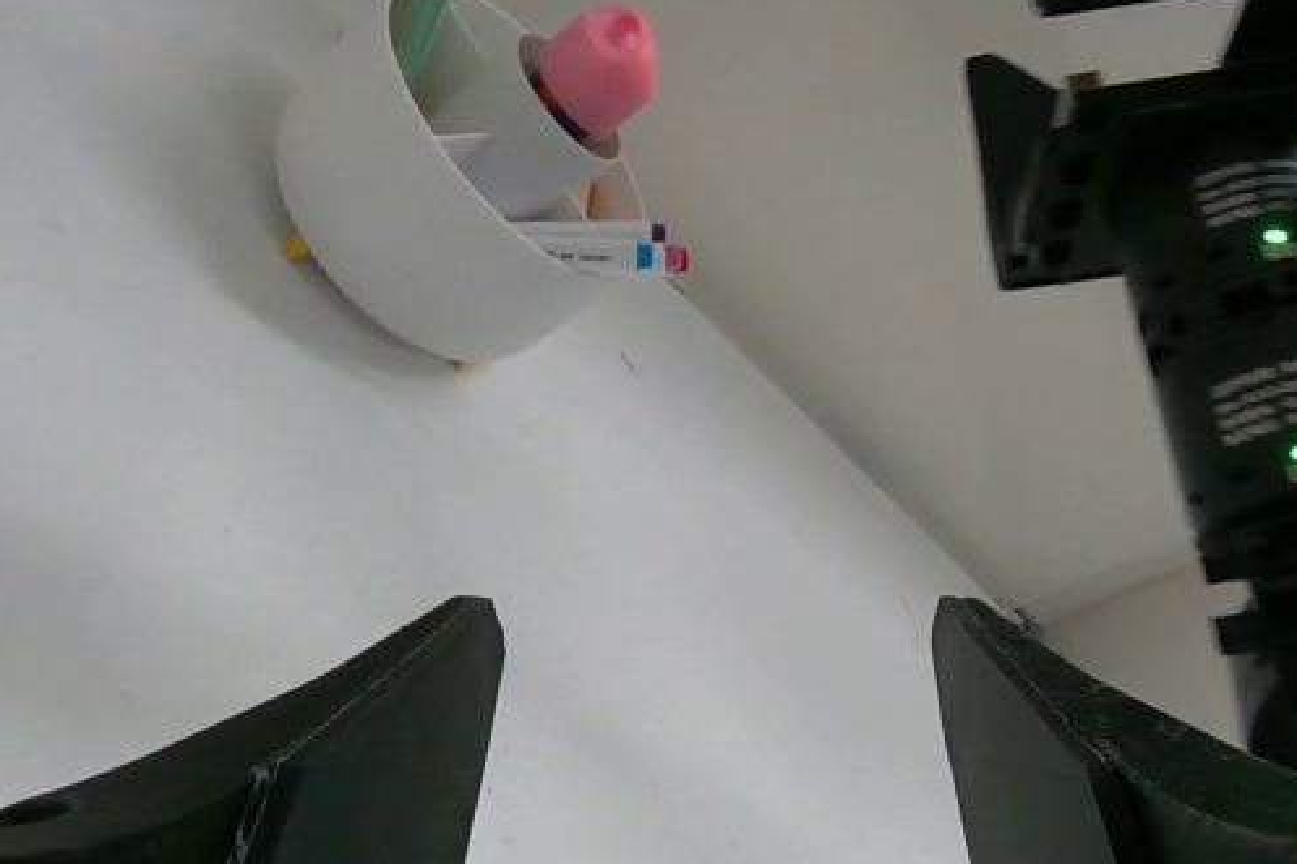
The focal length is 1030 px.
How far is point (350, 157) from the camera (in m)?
0.391
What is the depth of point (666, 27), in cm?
61.9
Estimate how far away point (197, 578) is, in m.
0.320
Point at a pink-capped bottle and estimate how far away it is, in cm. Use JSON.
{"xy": [591, 61], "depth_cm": 39.6}
